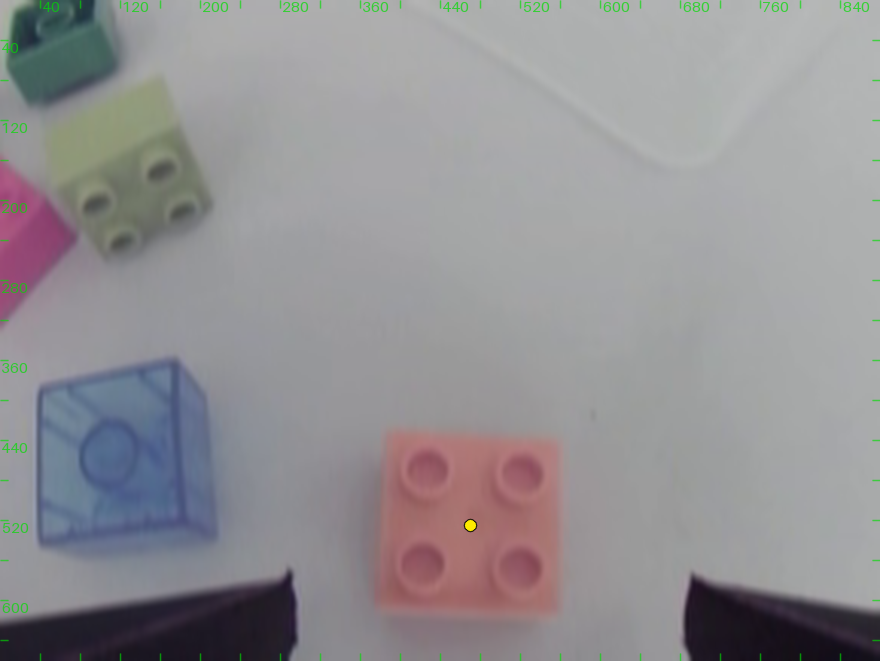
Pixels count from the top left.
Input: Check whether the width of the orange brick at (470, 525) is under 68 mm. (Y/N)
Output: Y.
